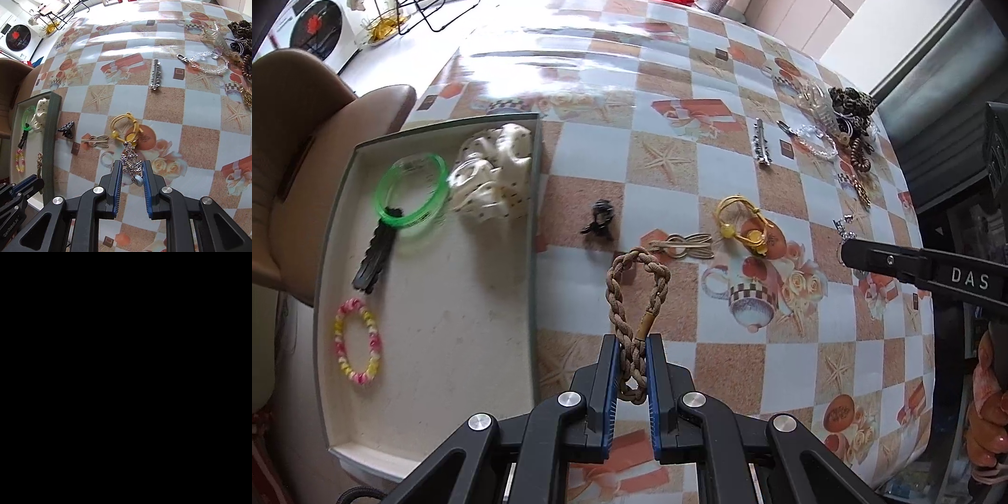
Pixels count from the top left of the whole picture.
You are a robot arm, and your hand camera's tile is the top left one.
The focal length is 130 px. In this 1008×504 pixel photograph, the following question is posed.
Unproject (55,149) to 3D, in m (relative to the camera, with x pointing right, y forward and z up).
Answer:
(-0.163, 0.278, -0.053)

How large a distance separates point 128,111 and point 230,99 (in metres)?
0.188

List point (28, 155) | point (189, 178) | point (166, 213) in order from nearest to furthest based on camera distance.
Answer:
point (166, 213) → point (189, 178) → point (28, 155)

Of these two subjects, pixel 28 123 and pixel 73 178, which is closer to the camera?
pixel 73 178

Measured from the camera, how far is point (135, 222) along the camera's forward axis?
18.9 centimetres

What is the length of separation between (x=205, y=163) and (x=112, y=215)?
172 millimetres

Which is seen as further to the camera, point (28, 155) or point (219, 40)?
point (28, 155)

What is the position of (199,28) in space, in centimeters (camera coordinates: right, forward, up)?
(17.2, 21.9, 23.7)

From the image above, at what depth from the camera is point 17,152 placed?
1.075 feet

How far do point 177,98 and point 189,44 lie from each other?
0.138m

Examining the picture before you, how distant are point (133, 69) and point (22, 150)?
39.9cm

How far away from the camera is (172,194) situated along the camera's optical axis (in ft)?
0.231

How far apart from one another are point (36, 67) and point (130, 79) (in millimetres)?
754

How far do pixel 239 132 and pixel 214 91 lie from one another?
3.30 inches

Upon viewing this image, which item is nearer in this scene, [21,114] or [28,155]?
[28,155]

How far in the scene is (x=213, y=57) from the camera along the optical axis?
0.201 metres

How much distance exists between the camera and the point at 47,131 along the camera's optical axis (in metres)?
0.262

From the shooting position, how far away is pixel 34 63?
1.521m

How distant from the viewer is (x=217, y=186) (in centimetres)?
15.9

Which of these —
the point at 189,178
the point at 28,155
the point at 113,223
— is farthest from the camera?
the point at 28,155

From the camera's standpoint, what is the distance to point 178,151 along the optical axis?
0.637 ft

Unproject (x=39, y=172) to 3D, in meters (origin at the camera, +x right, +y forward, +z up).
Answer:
(-0.144, 0.177, -0.074)

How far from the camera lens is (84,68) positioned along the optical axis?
30.0 centimetres
